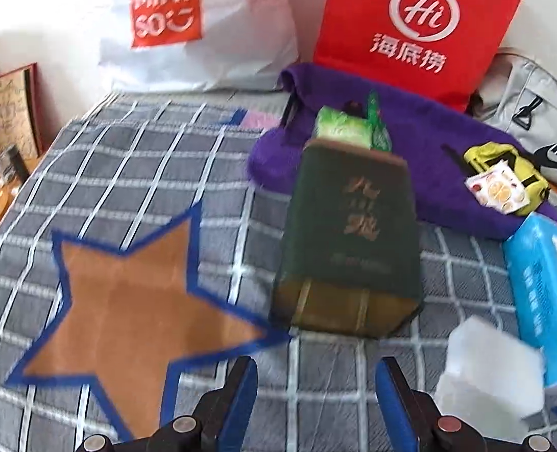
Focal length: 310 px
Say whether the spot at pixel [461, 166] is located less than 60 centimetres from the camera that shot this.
Yes
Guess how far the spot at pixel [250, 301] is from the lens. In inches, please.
Close to 7.7 inches.
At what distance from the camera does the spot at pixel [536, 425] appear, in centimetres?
That's 14.5 centimetres.
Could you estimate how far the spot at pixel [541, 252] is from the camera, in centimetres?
Somewhere near 19.9 centimetres.
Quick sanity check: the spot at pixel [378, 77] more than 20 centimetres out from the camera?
Yes
